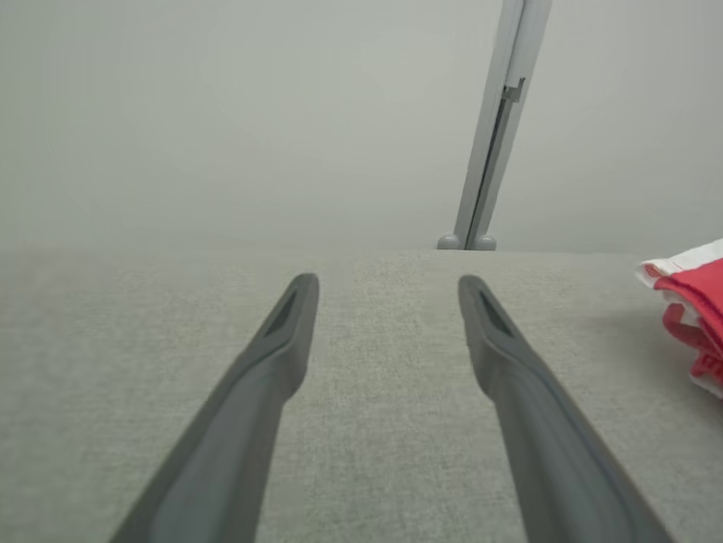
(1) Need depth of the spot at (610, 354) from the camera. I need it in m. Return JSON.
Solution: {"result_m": 0.217}
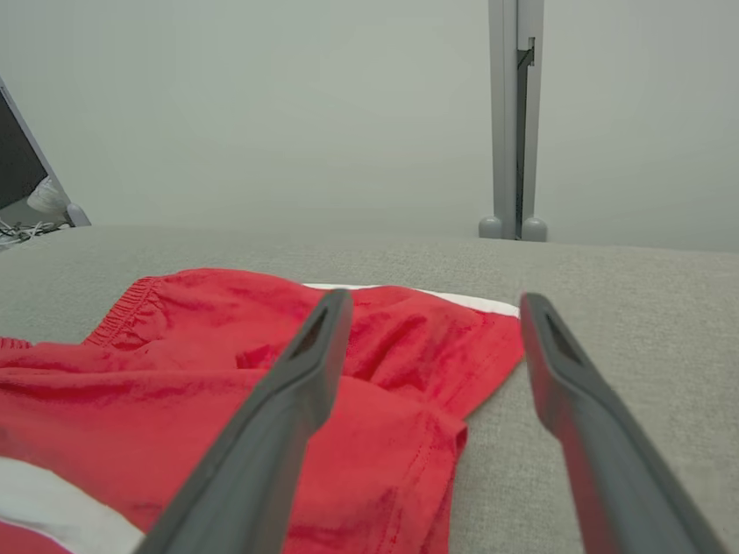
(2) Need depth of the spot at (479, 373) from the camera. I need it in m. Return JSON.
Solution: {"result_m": 0.240}
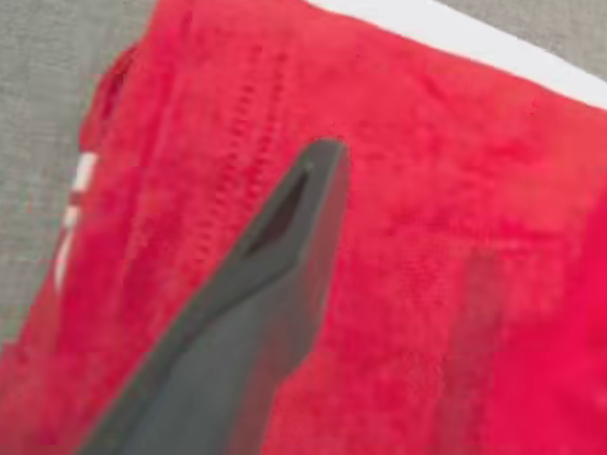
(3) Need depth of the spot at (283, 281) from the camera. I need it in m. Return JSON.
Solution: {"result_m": 0.087}
